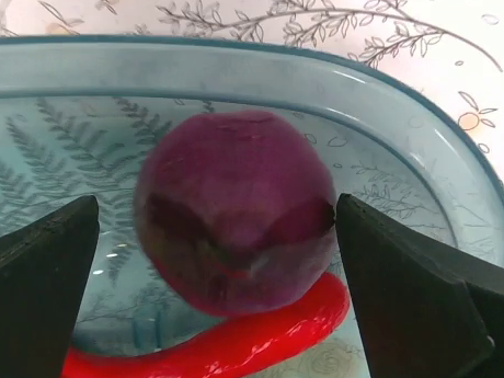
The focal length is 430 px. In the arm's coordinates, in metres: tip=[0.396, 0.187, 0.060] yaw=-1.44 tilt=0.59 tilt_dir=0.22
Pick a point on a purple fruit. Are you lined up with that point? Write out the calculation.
Purple fruit: at (236, 198)
Where the gripper would land: (216, 206)
Offset right in the picture ≈ 0.007 m
Offset up in the picture ≈ 0.006 m
Picture right, in the arm's axes = (cos(yaw), sin(yaw)) = (cos(-1.44), sin(-1.44)) = (0.130, -0.991)
Picture up, in the arm's axes = (-sin(yaw), cos(yaw)) = (0.991, 0.130)
Move = offset right × picture right + offset up × picture up = 0.007 × (0.130, -0.991) + 0.006 × (0.991, 0.130) = (0.007, -0.006) m
Target = tip + move = (0.396, 0.187) + (0.007, -0.006) = (0.403, 0.181) m
Distance to move = √(0.007² + (-0.006)²) = 0.009 m
Lined up (within 0.02 m)? 0.009 < 0.02, so yes
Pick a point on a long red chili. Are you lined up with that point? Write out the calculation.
Long red chili: at (245, 344)
Where the gripper would land: (216, 206)
Offset right in the picture ≈ 0.011 m
Offset up in the picture ≈ -0.068 m
Picture right, in the arm's axes = (cos(yaw), sin(yaw)) = (cos(-1.44), sin(-1.44)) = (0.130, -0.991)
Picture up, in the arm's axes = (-sin(yaw), cos(yaw)) = (0.991, 0.130)
Move = offset right × picture right + offset up × picture up = 0.011 × (0.130, -0.991) + (-0.068) × (0.991, 0.130) = (-0.066, -0.020) m
Target = tip + move = (0.396, 0.187) + (-0.066, -0.020) = (0.330, 0.167) m
Distance to move = √((-0.066)² + (-0.020)²) = 0.069 m
Lined up (within 0.02 m)? 0.069 ≥ 0.02, so no
